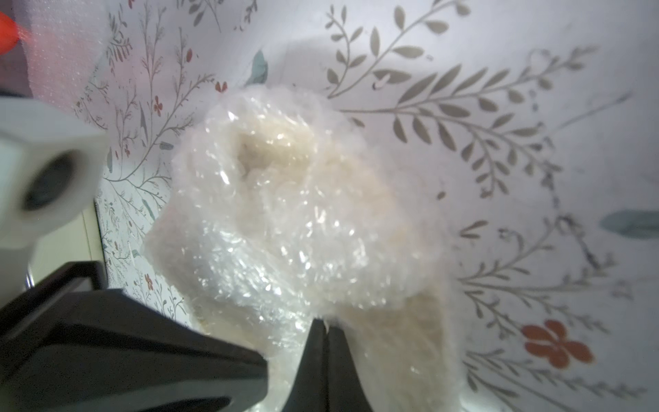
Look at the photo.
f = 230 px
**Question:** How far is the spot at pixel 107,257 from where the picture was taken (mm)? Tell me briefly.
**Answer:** Maybe 343 millimetres.

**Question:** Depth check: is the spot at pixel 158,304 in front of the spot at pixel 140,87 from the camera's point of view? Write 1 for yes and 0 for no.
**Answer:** 0

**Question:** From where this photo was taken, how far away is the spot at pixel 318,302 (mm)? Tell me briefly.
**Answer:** Maybe 92 millimetres.

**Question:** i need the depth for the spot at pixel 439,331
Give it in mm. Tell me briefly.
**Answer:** About 84 millimetres from the camera.

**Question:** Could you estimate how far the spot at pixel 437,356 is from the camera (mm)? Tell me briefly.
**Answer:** About 85 millimetres from the camera.

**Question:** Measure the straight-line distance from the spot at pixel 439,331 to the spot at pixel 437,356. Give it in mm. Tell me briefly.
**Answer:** Approximately 10 millimetres.

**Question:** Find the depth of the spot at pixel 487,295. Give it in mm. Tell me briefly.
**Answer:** Looks like 76 millimetres.

